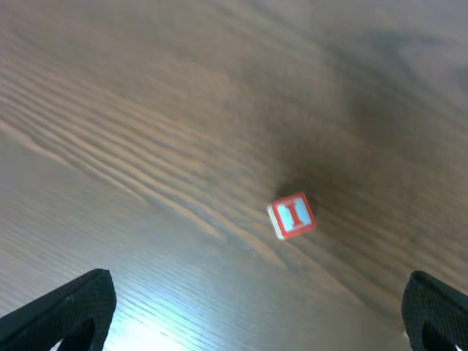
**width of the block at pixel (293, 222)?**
Around 3.3 centimeters, I'd say.

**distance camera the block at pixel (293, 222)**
About 25.3 centimeters.

